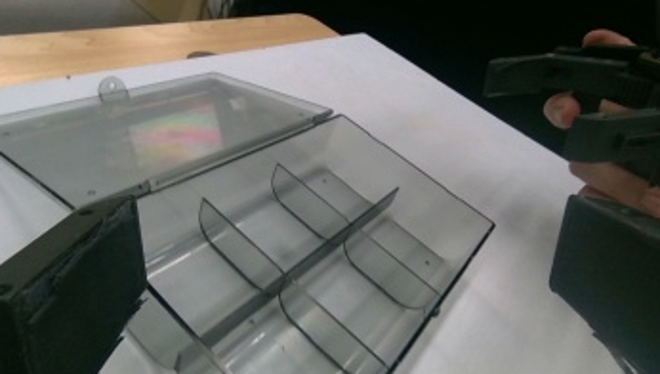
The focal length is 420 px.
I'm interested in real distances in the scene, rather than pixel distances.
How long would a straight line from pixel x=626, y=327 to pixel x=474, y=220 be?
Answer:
Just about 189 millimeters.
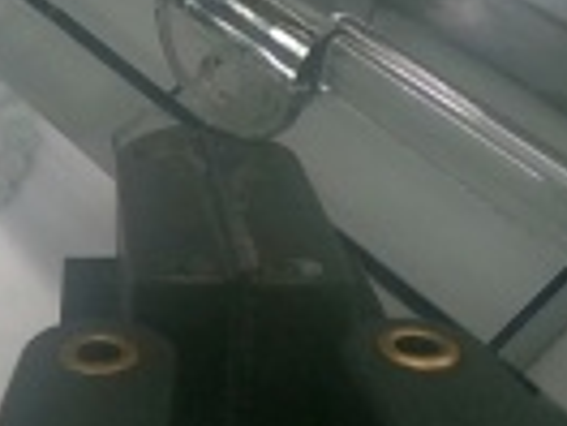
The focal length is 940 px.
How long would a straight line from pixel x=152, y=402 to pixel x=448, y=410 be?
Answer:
Just about 20 millimeters.
